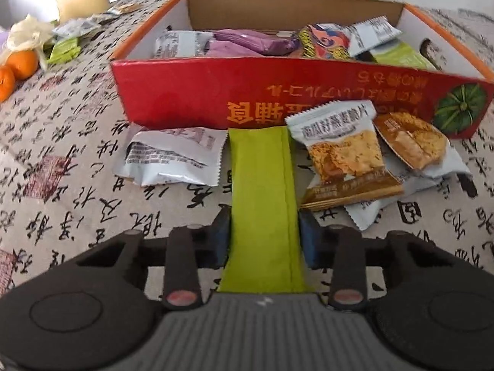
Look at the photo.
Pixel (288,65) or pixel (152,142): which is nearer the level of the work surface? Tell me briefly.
It's pixel (152,142).

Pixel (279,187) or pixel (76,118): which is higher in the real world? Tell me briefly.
It's pixel (279,187).

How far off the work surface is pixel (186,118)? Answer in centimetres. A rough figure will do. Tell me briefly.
It's 2 centimeters up.

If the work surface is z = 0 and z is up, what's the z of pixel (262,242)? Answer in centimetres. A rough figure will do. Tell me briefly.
Its height is 3 centimeters.

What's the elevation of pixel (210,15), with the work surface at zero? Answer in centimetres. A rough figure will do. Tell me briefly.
It's 3 centimeters up.

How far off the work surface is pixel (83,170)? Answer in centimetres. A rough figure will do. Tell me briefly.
Its height is 0 centimeters.

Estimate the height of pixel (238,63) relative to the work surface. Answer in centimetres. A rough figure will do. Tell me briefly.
Its height is 7 centimeters.

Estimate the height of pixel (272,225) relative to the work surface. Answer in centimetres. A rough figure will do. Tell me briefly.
Its height is 3 centimeters.

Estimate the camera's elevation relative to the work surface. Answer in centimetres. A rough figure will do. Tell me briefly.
The camera is at 15 centimeters.

